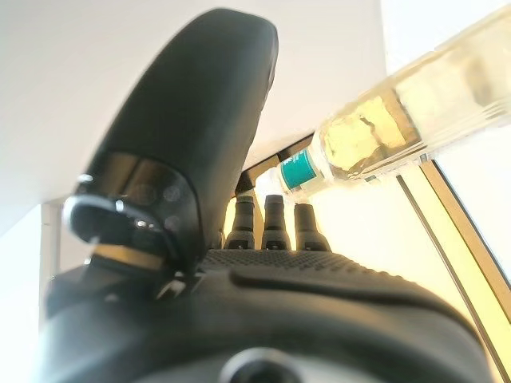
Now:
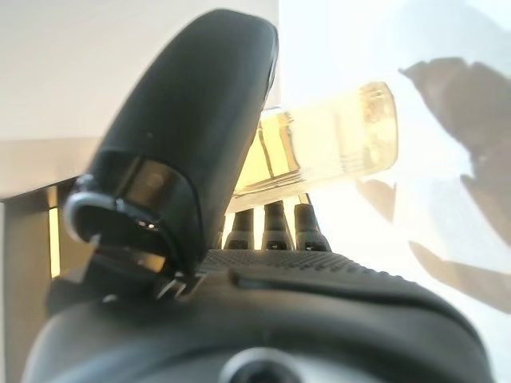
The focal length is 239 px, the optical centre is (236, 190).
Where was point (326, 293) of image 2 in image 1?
on the gripper
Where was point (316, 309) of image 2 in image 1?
on the gripper
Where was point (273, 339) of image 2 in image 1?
on the gripper
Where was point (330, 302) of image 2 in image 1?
on the gripper
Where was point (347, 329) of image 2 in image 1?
on the gripper
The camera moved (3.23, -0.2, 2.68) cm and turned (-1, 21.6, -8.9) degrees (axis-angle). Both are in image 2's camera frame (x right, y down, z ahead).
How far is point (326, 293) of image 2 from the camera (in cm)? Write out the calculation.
In image 1: it moves with the camera, so can't triangulate
Estimated depth ≈ 5.6 cm
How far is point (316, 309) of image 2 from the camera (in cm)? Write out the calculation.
In image 1: it moves with the camera, so can't triangulate
Estimated depth ≈ 5.1 cm
